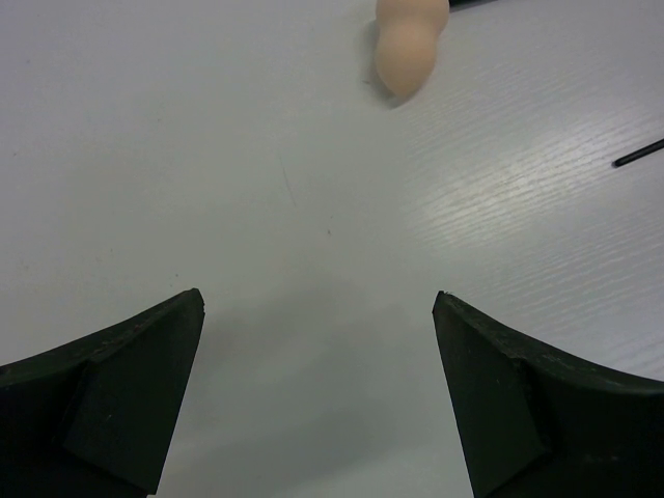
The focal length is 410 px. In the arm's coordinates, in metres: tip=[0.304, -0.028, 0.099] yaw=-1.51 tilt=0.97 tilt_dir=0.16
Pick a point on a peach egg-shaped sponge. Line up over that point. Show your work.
Peach egg-shaped sponge: at (411, 25)
Going straight down, the gripper lands at: (349, 294)
Offset right in the image ≈ 0.041 m
Offset up in the image ≈ 0.140 m
Image right, in the arm's axes = (cos(yaw), sin(yaw)) = (cos(-1.51), sin(-1.51)) = (0.061, -0.998)
Image up, in the arm's axes = (-sin(yaw), cos(yaw)) = (0.998, 0.061)
Move = offset right × image right + offset up × image up = 0.041 × (0.061, -0.998) + 0.140 × (0.998, 0.061) = (0.142, -0.032) m
Target = tip + move = (0.304, -0.028) + (0.142, -0.032) = (0.446, -0.060) m
Length of the move = √(0.142² + (-0.032)²) = 0.146 m
Lined up already (within 0.02 m)? 0.146 ≥ 0.02, so no
